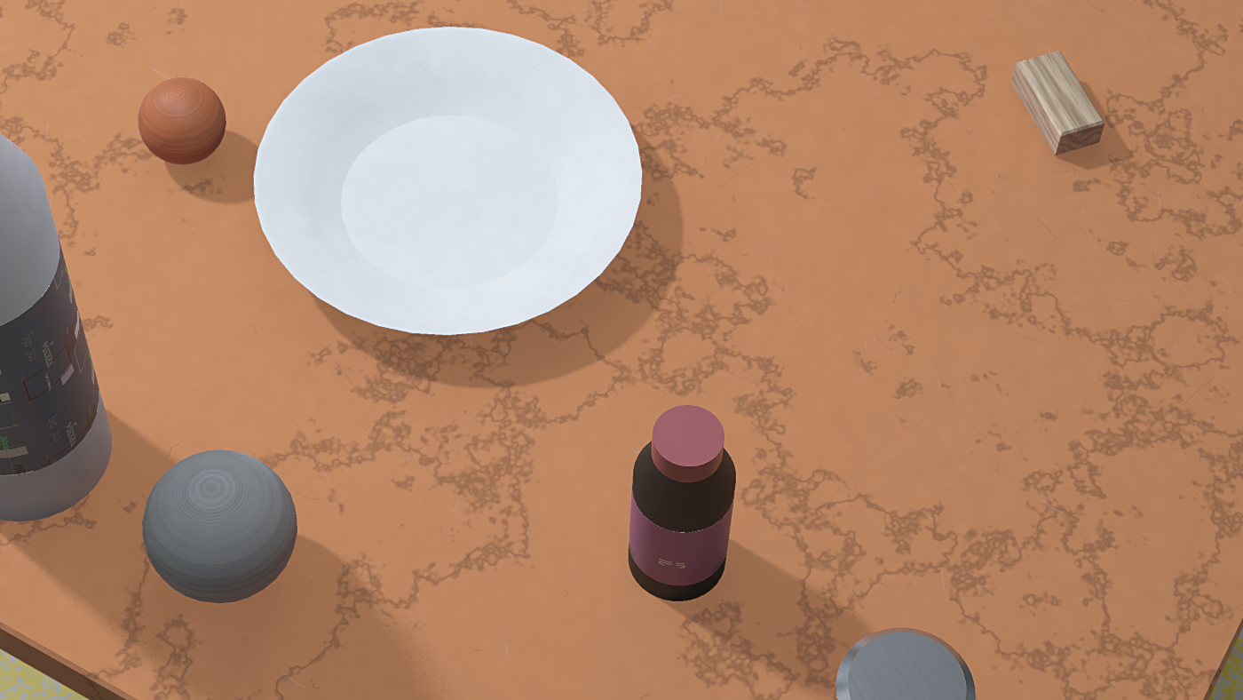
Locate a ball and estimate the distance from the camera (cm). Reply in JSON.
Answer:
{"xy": [182, 121], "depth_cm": 120.3}

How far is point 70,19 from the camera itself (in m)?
1.287

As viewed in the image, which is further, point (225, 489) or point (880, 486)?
point (880, 486)

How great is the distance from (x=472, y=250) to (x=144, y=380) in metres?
0.169

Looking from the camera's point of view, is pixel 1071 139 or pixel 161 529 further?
pixel 1071 139

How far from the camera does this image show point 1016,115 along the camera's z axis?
1269mm

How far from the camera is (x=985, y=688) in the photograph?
1089mm

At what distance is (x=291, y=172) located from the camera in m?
1.215

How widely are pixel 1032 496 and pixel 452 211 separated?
31.2 centimetres

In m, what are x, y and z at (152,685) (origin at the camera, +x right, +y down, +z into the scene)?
(-0.203, 0.145, 1.079)

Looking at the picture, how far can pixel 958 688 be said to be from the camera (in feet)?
3.086

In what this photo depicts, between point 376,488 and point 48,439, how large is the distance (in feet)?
0.494

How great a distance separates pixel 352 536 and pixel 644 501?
150 mm

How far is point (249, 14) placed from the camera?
1292 mm

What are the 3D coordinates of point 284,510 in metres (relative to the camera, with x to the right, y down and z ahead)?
(-0.145, 0.069, 1.073)

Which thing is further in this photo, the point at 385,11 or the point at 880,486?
the point at 385,11

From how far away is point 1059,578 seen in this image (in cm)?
112.0

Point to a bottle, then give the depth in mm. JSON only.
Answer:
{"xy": [681, 505], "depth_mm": 1044}

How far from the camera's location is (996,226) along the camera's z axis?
1.229 metres
